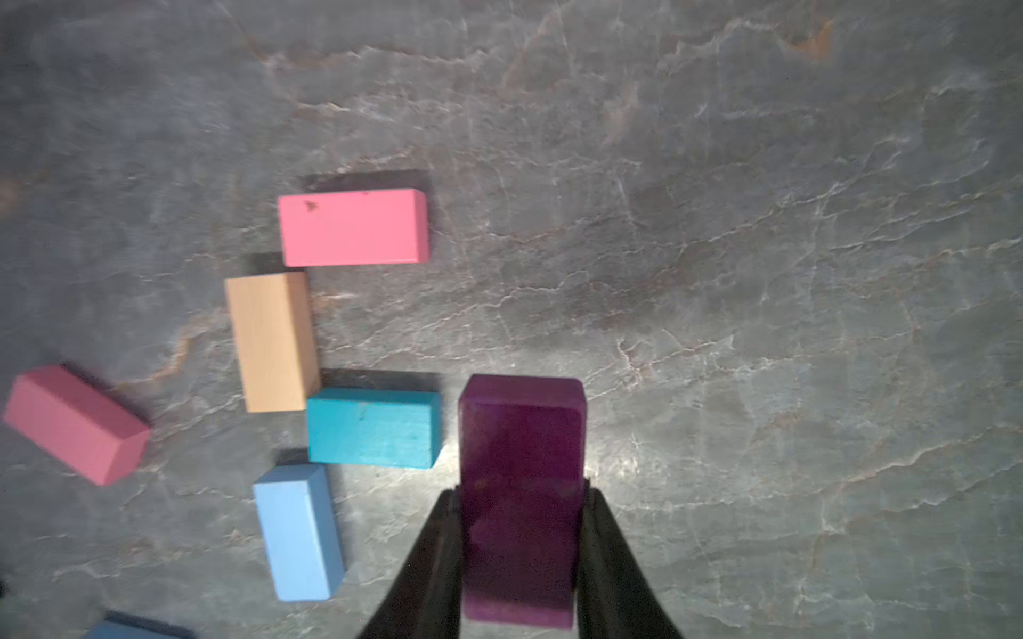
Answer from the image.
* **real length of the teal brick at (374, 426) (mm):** 63
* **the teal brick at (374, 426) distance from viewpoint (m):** 0.17
